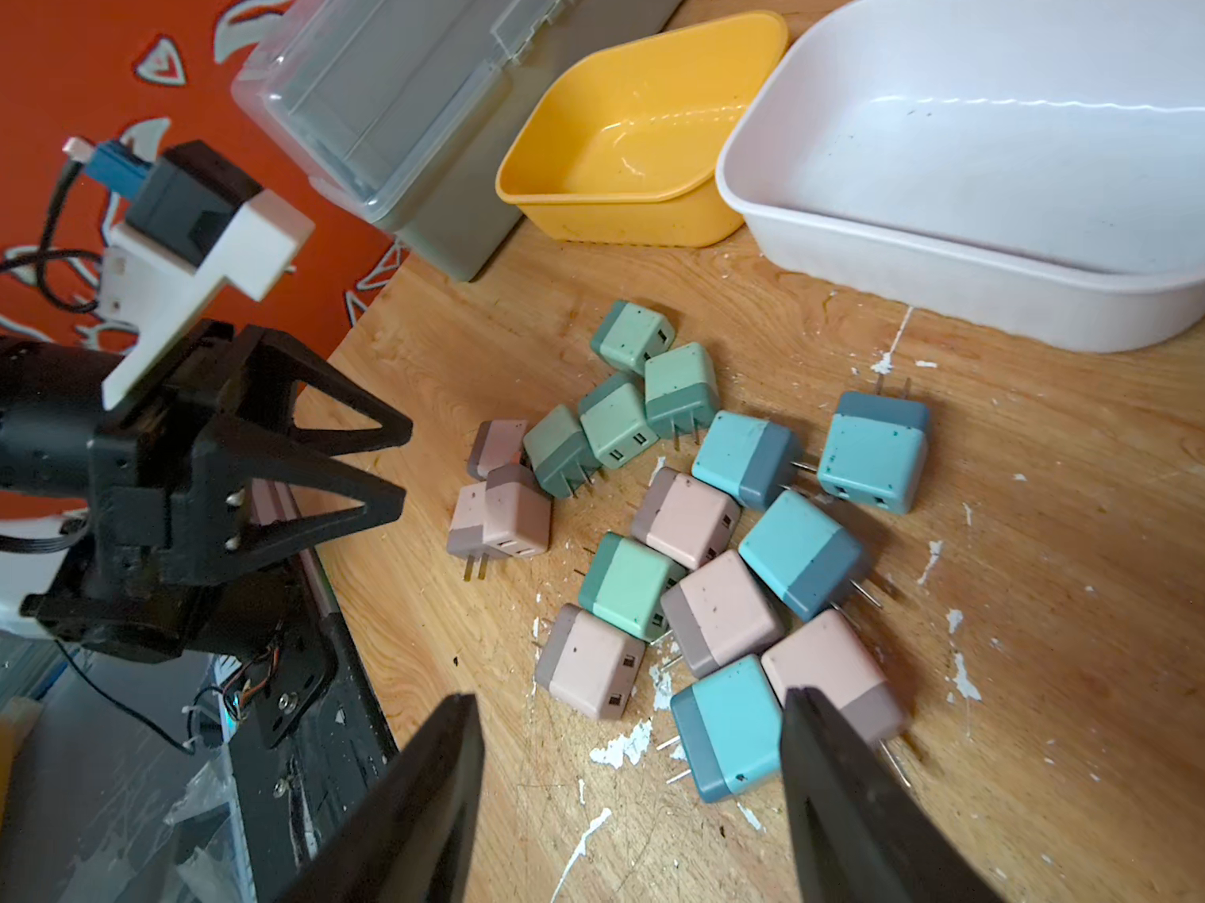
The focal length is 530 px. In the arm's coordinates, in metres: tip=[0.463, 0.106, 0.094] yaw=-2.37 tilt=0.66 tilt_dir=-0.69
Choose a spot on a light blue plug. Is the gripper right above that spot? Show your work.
Light blue plug: pixel (734, 726)
Going straight down, the gripper lands at: (659, 601)
Offset right in the image: about 0.030 m
Offset up in the image: about -0.039 m
Image right, in the arm's axes = (cos(yaw), sin(yaw)) = (cos(-2.37), sin(-2.37)) = (-0.717, -0.697)
Image up, in the arm's axes = (-sin(yaw), cos(yaw)) = (0.697, -0.717)
Move = offset right * image right + offset up * image up = 0.030 * (-0.717, -0.697) + (-0.039) * (0.697, -0.717) = (-0.049, 0.007) m
New position = tip + move = (0.463, 0.106) + (-0.049, 0.007) = (0.414, 0.113) m
Distance to move = sqrt((-0.049)^2 + 0.007^2) = 0.049 m
Lined up (within 0.02 m)? 0.049 >= 0.02, so no
